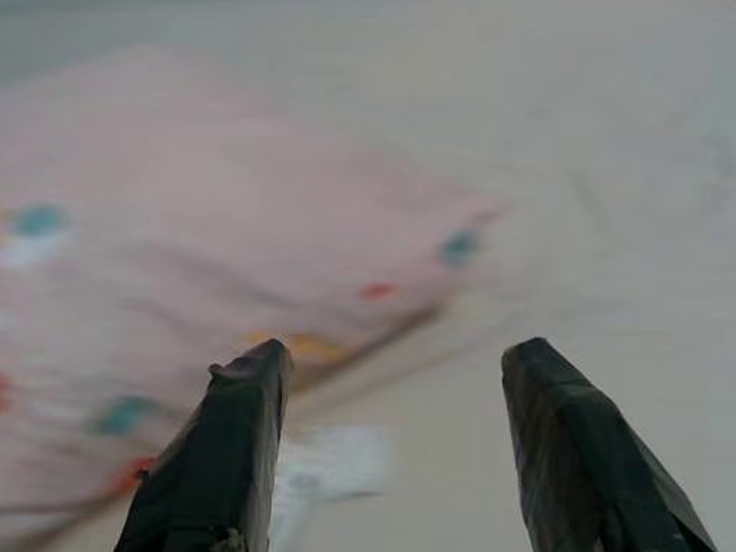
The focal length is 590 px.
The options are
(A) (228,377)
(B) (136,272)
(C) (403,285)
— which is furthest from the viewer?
(C) (403,285)

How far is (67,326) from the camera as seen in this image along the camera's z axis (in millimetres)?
280

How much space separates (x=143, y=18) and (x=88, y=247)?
652mm

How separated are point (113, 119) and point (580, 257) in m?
0.358

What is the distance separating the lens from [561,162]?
0.565 meters

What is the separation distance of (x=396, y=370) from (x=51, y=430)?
21.8 centimetres

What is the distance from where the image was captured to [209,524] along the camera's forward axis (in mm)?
61

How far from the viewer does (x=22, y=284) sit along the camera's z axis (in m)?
0.284

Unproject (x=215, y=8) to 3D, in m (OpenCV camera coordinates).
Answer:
(-0.218, -0.382, 0.835)

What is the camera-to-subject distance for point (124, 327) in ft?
0.949

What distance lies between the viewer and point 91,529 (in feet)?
1.107

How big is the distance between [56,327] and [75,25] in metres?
0.707

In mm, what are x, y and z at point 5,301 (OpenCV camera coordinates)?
(-178, 12, 278)

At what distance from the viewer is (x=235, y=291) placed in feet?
1.041

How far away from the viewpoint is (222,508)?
63 millimetres

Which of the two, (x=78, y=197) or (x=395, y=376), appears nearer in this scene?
(x=78, y=197)

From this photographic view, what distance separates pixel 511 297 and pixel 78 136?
12.45 inches

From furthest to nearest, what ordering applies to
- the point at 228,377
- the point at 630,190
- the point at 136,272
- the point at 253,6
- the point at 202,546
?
the point at 253,6 > the point at 630,190 > the point at 136,272 > the point at 228,377 > the point at 202,546

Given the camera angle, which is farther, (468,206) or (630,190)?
(630,190)

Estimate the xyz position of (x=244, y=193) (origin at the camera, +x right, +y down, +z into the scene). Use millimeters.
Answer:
(-73, -48, 344)

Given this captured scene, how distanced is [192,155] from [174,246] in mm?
68

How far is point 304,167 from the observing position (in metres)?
0.374

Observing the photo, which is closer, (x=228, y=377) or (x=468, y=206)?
(x=228, y=377)
